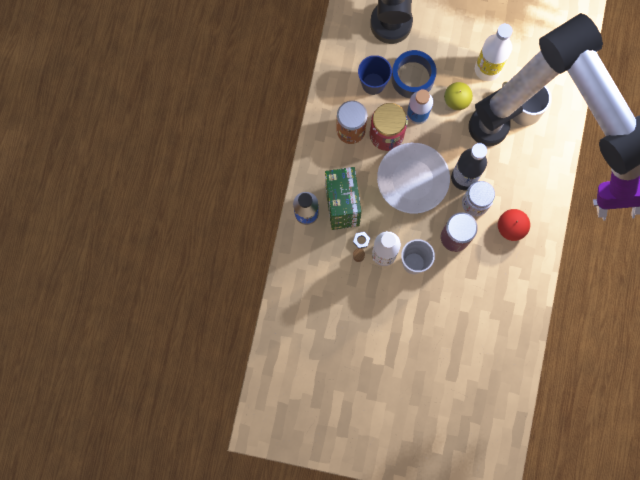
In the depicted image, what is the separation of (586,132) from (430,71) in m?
1.05

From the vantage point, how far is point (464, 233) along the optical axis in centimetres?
210.2

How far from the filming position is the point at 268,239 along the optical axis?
3079 millimetres

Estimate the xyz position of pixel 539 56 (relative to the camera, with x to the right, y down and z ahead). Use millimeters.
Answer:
(376, -314, 1710)

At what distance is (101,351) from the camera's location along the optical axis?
302.4 centimetres

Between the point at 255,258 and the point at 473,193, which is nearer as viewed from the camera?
the point at 473,193

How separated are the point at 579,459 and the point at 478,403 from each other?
94.7 centimetres

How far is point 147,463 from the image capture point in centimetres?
296.5

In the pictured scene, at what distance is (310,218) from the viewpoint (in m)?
2.17

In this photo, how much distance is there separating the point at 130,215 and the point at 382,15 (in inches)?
49.25

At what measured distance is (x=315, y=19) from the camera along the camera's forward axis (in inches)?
126.04

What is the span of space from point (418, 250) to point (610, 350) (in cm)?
110.0

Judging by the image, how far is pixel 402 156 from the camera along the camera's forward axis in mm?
2248

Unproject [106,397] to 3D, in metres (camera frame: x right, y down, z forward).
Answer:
(-0.641, 0.473, 3.000)

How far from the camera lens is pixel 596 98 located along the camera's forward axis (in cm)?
160.9

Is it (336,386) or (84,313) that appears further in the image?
(84,313)

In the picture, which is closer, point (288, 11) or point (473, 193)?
point (473, 193)
